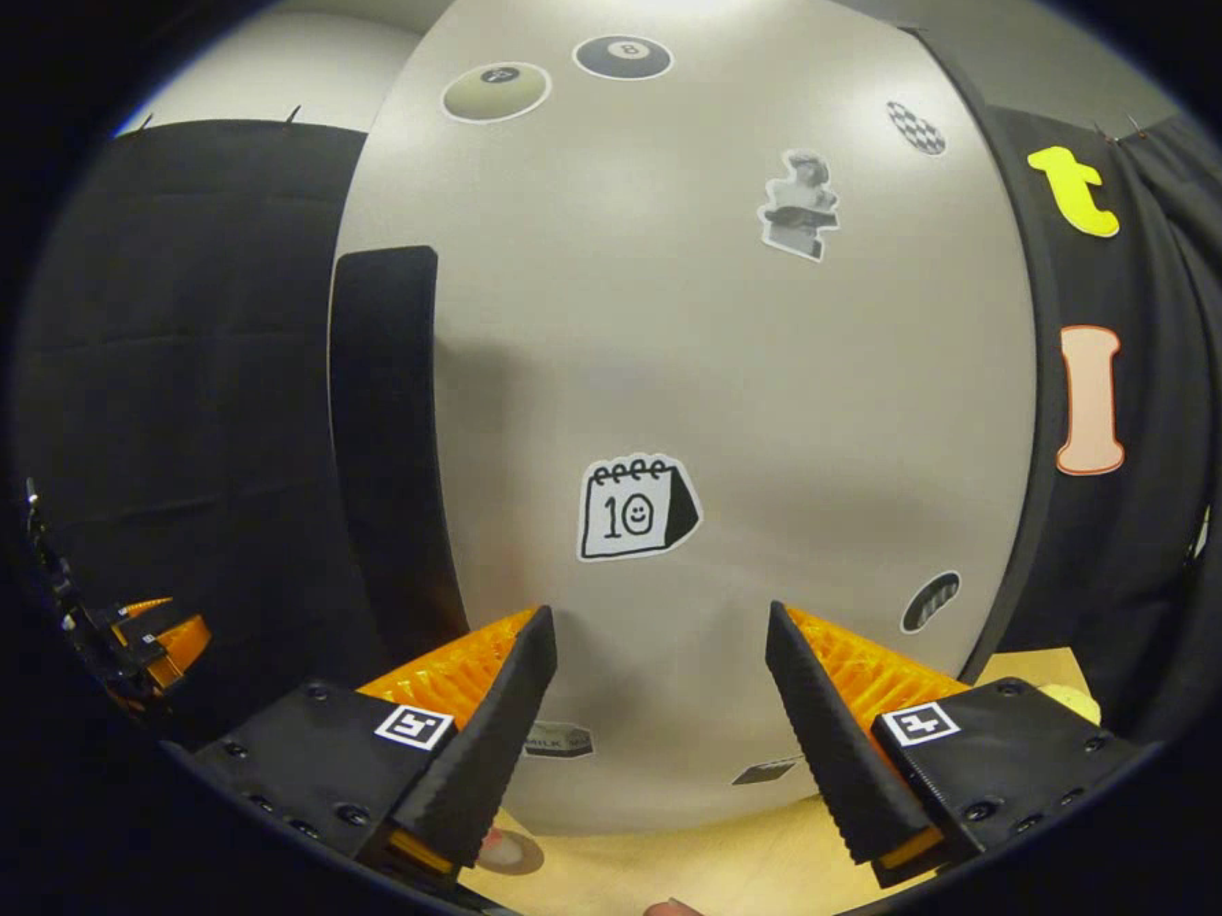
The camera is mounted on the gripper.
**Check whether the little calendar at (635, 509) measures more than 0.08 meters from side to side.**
No.

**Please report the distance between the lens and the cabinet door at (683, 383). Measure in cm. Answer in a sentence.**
The distance between the lens and the cabinet door at (683, 383) is 15.7 centimeters.

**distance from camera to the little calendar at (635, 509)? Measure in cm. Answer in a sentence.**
In camera coordinates, the little calendar at (635, 509) has a depth of 15.9 centimeters.

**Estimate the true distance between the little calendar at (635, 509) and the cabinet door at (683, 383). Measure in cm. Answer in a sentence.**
The actual distance between the little calendar at (635, 509) and the cabinet door at (683, 383) is close to 5.5 centimeters.

